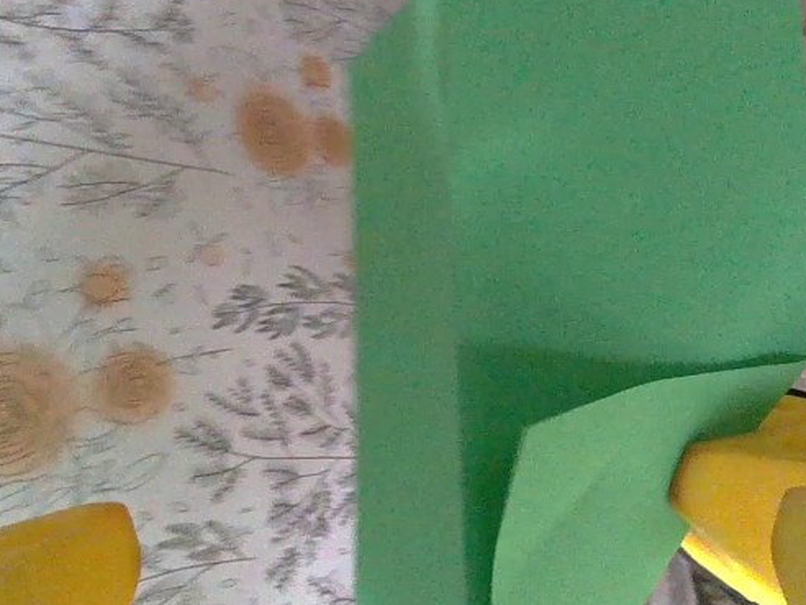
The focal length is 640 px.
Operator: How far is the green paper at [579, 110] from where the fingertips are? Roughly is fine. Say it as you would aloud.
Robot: eighty-six millimetres
